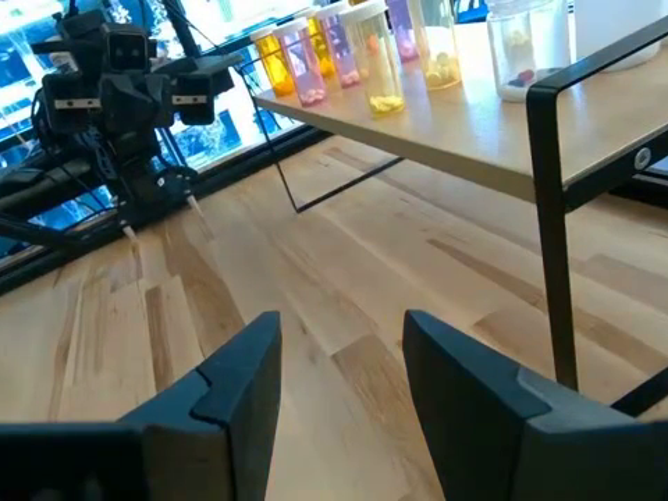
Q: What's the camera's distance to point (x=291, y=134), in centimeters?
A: Around 79.7 cm.
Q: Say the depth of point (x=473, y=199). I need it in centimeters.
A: 46.0 cm or so.
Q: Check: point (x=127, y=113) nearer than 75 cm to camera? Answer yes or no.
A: Yes
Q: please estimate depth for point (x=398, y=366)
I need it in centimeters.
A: Close to 30.9 cm.
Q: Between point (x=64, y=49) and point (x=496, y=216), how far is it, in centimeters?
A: 48.5 cm
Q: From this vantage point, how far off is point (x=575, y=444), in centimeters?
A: I'd estimate 5.0 cm.
